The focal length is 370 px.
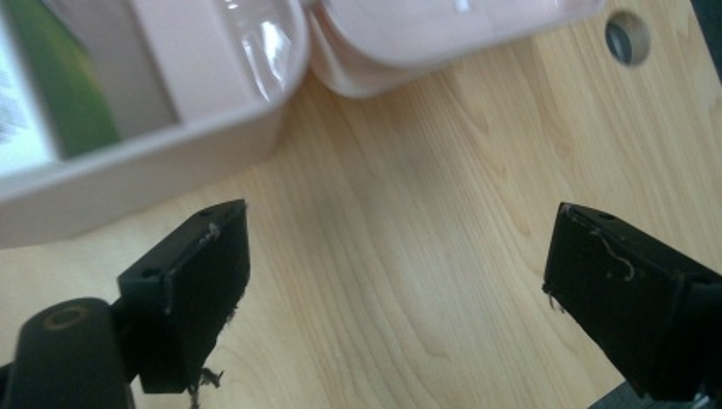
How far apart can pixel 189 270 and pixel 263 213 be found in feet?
0.520

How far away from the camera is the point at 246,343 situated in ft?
0.713

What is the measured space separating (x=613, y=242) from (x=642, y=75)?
0.324 meters

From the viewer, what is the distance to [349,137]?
0.240 meters

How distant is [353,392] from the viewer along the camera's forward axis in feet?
0.763

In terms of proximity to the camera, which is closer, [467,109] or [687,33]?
[467,109]

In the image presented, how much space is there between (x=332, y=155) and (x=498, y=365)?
0.612 feet

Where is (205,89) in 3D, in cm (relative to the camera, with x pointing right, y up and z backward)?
(-9.1, 6.7, -21.5)

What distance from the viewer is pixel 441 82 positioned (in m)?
0.260

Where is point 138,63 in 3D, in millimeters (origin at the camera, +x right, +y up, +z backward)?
(-125, 79, -207)

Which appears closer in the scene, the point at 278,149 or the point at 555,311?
the point at 278,149

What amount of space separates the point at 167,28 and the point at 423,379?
269mm

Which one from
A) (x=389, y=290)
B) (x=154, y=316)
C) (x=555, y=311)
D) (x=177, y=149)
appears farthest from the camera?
(x=555, y=311)

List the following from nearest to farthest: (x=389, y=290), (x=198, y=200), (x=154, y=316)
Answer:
(x=154, y=316), (x=198, y=200), (x=389, y=290)

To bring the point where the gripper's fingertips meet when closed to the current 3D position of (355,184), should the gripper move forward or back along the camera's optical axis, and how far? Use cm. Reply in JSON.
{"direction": "forward", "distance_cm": 12.7}

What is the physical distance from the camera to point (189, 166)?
167 millimetres

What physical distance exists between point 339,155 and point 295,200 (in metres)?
0.040

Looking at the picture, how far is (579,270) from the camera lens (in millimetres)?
82

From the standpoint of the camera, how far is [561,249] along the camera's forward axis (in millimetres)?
88

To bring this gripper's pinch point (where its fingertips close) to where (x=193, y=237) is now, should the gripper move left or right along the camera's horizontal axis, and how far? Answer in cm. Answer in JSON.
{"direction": "left", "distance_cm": 4.2}

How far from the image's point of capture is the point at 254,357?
0.218 metres

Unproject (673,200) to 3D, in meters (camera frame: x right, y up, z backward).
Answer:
(0.266, 0.003, -0.312)

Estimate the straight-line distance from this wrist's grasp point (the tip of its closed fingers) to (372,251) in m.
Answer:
0.130

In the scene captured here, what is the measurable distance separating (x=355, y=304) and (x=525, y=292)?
0.128 meters

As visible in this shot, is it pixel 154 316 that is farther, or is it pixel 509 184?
pixel 509 184

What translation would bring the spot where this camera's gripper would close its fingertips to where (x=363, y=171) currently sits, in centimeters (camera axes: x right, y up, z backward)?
(-0.7, 2.8, -12.9)

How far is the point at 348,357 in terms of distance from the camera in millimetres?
233
